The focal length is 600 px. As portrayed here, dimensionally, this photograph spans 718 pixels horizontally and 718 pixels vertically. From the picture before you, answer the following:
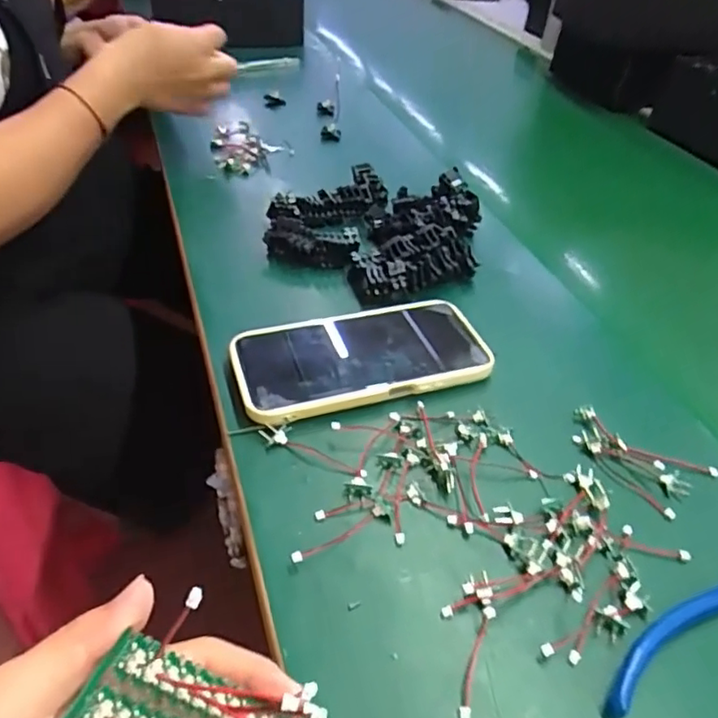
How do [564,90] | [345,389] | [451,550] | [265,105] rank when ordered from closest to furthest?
[451,550] < [345,389] < [265,105] < [564,90]

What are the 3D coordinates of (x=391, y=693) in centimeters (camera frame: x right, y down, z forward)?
(1.4, 14.6, 26.1)

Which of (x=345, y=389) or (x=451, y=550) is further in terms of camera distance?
(x=345, y=389)

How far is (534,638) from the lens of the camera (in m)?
0.285

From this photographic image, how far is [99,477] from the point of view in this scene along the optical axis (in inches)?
26.81

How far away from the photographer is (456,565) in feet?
1.015

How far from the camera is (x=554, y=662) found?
0.275 m

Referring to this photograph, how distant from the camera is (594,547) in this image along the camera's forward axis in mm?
317

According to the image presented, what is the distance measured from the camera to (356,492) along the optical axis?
0.332 m

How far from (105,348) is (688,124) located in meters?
0.857

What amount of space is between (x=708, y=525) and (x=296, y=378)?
0.253m

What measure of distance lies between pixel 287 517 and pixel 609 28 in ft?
2.999

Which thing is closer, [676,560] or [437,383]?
[676,560]

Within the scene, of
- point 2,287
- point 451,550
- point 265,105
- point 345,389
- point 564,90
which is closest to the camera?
point 451,550

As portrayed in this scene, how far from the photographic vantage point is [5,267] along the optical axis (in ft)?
1.763

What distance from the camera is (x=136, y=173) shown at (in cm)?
57.0

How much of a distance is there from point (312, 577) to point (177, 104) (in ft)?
1.679

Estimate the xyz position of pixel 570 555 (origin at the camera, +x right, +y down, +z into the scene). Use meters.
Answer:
(0.110, 0.102, 0.310)

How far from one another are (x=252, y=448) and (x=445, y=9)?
163.3cm

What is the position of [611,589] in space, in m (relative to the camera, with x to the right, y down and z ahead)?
(0.126, 0.115, 0.299)

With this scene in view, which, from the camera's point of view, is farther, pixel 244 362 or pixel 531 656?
pixel 244 362

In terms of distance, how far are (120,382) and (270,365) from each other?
0.964 feet

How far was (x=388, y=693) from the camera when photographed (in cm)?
26.1
